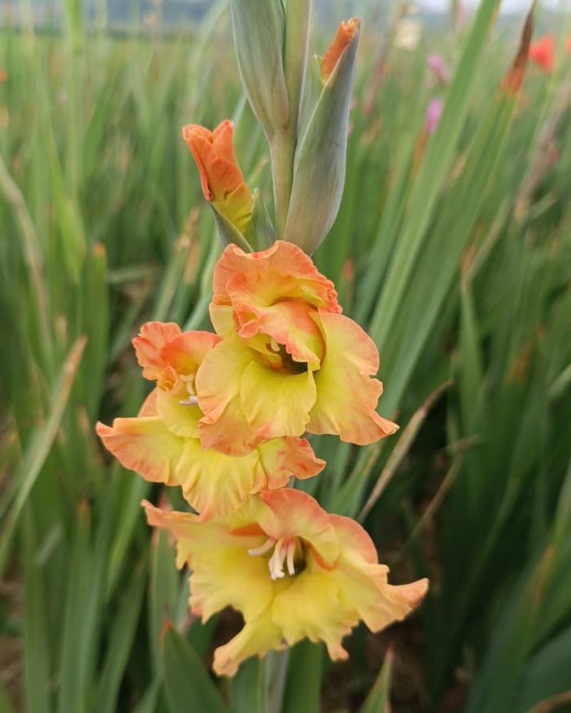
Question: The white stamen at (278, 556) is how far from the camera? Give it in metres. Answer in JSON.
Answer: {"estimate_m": 0.345}

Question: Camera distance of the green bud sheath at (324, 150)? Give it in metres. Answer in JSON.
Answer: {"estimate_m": 0.320}

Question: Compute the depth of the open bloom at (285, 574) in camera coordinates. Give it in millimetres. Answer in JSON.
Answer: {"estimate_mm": 368}

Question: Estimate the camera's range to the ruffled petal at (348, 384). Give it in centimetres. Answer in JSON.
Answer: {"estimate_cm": 30.1}

